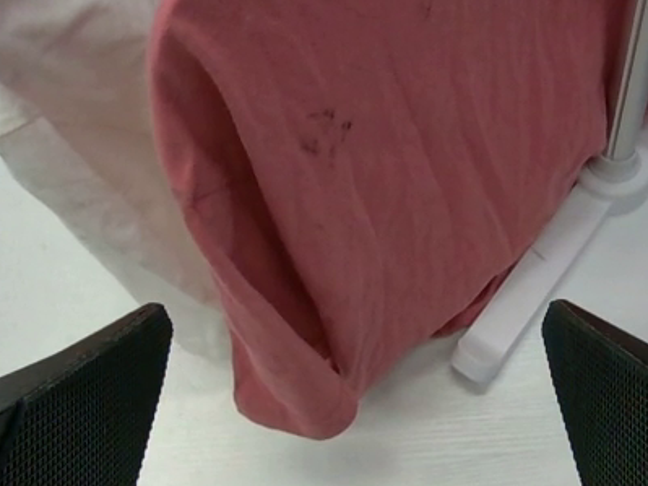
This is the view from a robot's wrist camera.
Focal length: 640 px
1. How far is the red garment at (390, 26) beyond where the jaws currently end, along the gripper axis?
Estimated 13 centimetres.
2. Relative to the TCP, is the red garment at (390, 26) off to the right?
yep
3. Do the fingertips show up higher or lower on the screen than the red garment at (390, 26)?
The fingertips are lower in the picture.
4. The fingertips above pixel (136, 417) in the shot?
Yep.
